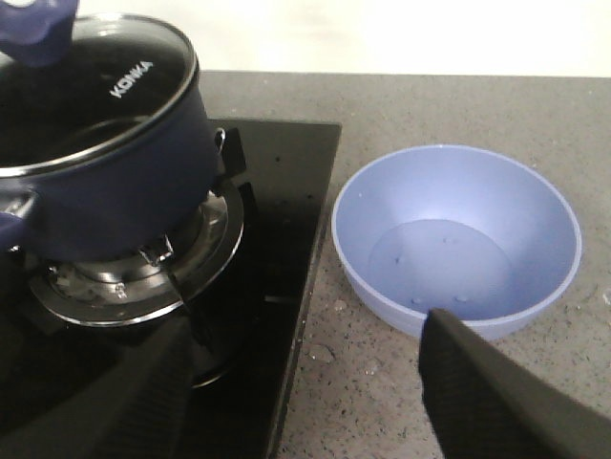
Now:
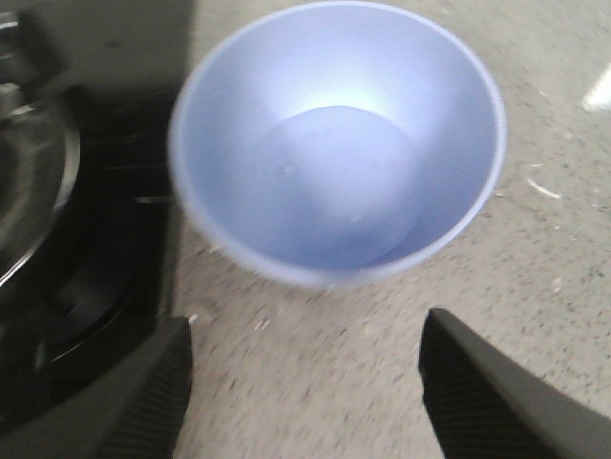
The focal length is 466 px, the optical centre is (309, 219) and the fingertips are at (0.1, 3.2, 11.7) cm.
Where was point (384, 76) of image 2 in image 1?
[483, 202]
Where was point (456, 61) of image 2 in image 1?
[544, 195]
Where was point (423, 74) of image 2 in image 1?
[516, 202]
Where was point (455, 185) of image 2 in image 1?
[539, 286]
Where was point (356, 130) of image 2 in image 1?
[458, 238]
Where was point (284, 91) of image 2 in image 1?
[405, 203]
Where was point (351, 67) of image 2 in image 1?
[458, 192]
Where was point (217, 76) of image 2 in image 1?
[363, 183]
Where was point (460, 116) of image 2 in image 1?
[546, 234]
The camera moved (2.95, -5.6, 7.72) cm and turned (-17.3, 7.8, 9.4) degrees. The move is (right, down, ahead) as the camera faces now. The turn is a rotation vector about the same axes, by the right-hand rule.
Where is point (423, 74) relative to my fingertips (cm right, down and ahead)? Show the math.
Match in image 1: (516, 202)
Lens distortion: small
With the camera's turn undone = (516, 202) rotated by (17.3, -7.8, -9.4) degrees = (438, 30)
Disparity in y = 30 - 74 = -44 px
Pixels from centre = 30 - 219 = -189 px
Depth = (focal length * move down - pixels from centre * move ahead) / disparity = (466 * (-5.6) - (-189) * 7.72) / (-44) = (-2609.6 - (-1459.08)) / (-44) = -1150.52 / (-44) = 26.1 cm
Right of the camera = (x - centre x) * depth / focal length = (423 - 309) * 26.1 / 466 = 6.4 cm
Down from the camera = (y - centre y) * depth / focal length = (74 - 219) * 26.1 / 466 = -8.1 cm
Offset = (right, down, depth) - fingertips = (6.4, -8.1, 26.1) - (0.1, 3.2, 11.7) = (6.3, -11.3, 14.4) cm
Would closing now pinch that exact spot? no
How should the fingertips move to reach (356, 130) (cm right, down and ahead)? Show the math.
Match in image 1: (458, 238)
Lens distortion: small
With the camera's turn undone = (458, 238) rotated by (17.3, -7.8, -9.4) degrees = (384, 77)
Disparity in y = 77 - 130 = -53 px
Pixels from centre = 77 - 219 = -142 px
Depth = (focal length * move down - pixels from centre * move ahead) / disparity = (466 * (-5.6) - (-142) * 7.72) / (-53) = (-2609.6 - (-1096.24)) / (-53) = -1513.36 / (-53) = 28.6 cm
Right of the camera = (x - centre x) * depth / focal length = (356 - 309) * 28.6 / 466 = 2.9 cm
Down from the camera = (y - centre y) * depth / focal length = (130 - 219) * 28.6 / 466 = -5.5 cm
Offset = (right, down, depth) - fingertips = (2.9, -5.5, 28.6) - (0.1, 3.2, 11.7) = (2.8, -8.7, 16.9) cm
Would closing now pinch that exact spot? no
